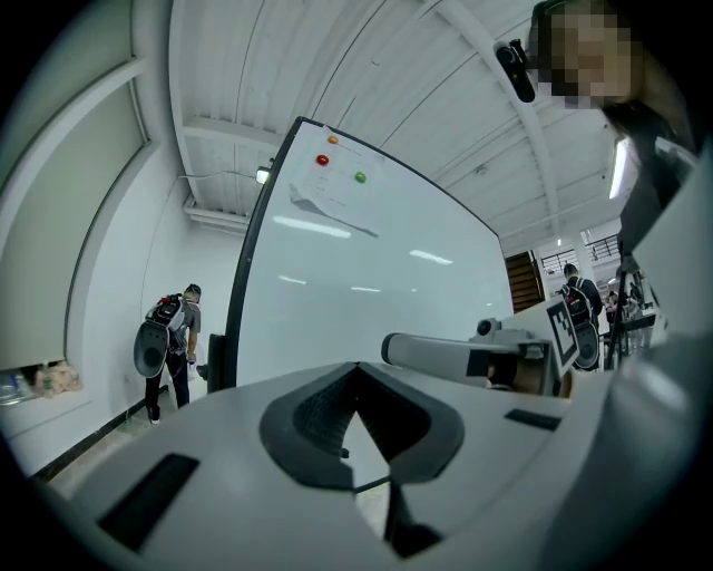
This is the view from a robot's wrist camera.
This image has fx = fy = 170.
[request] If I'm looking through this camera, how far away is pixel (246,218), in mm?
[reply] 2287 mm, roughly.
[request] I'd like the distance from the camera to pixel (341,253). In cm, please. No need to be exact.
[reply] 29 cm from the camera.
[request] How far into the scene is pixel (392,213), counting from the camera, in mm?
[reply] Close to 373 mm.
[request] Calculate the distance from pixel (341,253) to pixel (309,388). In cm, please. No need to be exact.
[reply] Around 24 cm.
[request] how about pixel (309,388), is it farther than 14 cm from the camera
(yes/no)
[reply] no
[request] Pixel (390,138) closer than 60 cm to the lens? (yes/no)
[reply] no
